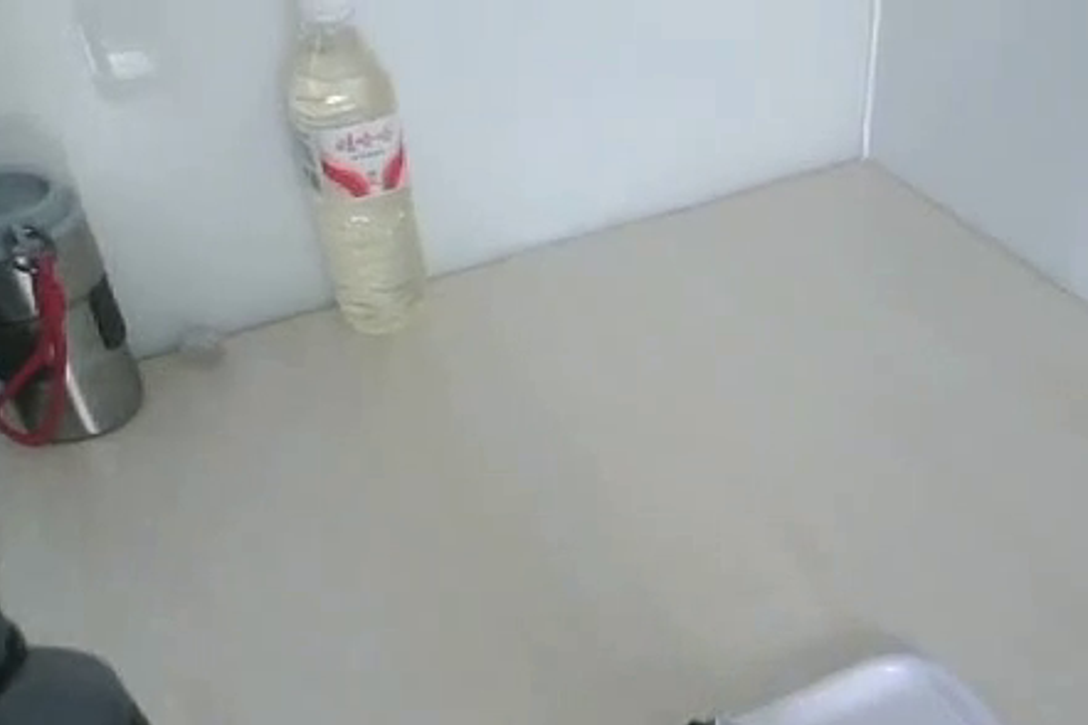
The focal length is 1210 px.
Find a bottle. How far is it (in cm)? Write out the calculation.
Pixel: (344, 97)
Opposite edges: (307, 174), (406, 154)
Size in the image = sqrt((406 - 307)**2 + (174 - 154)**2) = 101 px
True size ~ 6.2 cm
Distance = focal length * true size / size in the image = 1210 * 6.2 / 101 = 74.3 cm
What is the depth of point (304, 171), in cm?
77.0
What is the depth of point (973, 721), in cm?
56.2
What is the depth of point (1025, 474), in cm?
69.9
